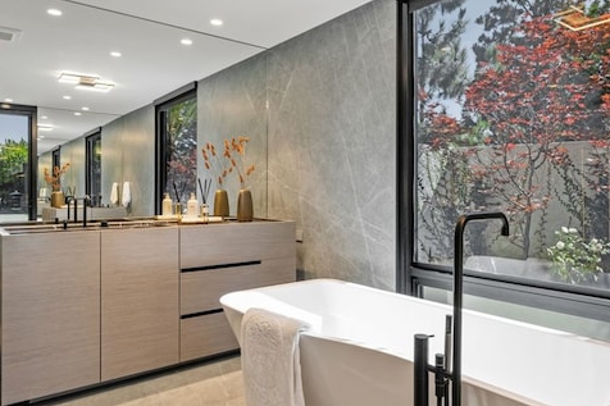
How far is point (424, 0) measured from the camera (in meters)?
2.86

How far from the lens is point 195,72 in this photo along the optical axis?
371 centimetres

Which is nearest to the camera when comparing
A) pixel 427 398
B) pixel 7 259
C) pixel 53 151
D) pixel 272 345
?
pixel 427 398

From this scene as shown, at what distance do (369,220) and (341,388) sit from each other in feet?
5.24

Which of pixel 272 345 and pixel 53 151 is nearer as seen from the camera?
pixel 272 345

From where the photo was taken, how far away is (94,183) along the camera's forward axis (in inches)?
124

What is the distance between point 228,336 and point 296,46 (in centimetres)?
244

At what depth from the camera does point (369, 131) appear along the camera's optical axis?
10.6ft

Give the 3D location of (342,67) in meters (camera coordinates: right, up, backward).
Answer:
(0.29, 1.04, -3.43)

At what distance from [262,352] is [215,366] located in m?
1.44

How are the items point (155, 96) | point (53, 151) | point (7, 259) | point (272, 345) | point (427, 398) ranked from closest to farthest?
point (427, 398) < point (272, 345) < point (7, 259) < point (53, 151) < point (155, 96)

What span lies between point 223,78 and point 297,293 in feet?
6.83

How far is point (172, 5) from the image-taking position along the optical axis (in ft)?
10.3

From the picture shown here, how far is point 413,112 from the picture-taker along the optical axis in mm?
3004

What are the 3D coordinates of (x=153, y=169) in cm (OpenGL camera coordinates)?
(-115, 25, -346)

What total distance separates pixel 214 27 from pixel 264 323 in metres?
2.51

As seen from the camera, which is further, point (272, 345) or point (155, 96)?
point (155, 96)

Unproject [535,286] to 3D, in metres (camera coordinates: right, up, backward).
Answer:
(1.21, -0.44, -2.33)

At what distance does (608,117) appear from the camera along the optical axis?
203 centimetres

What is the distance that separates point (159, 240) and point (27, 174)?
88 cm

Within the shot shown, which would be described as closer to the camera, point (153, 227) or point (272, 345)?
point (272, 345)

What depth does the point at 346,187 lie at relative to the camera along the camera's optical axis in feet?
11.2

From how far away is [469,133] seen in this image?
2.67 m
